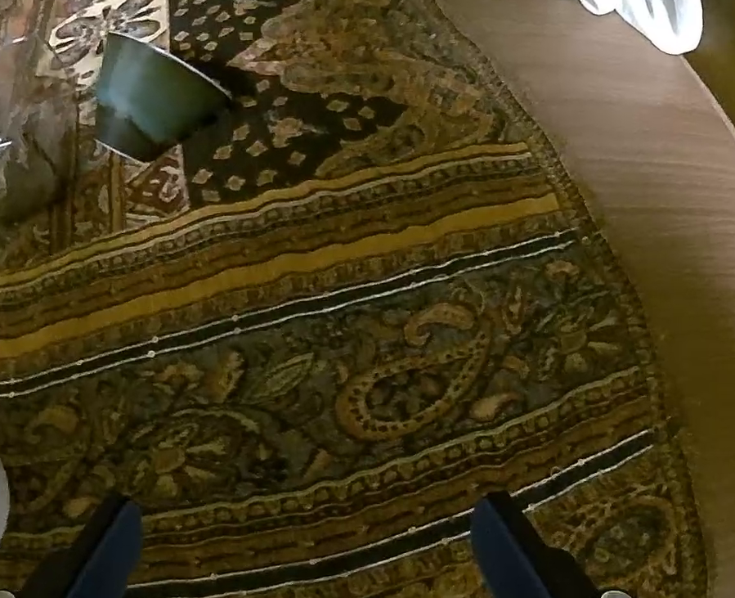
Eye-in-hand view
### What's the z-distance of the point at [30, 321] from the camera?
20.2 cm

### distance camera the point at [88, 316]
20.4 cm

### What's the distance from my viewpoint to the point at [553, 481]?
17.4 cm

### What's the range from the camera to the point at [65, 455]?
17.5 cm

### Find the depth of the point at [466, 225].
22.3 cm

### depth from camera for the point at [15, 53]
20.6 cm

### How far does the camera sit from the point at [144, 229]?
22.4 cm

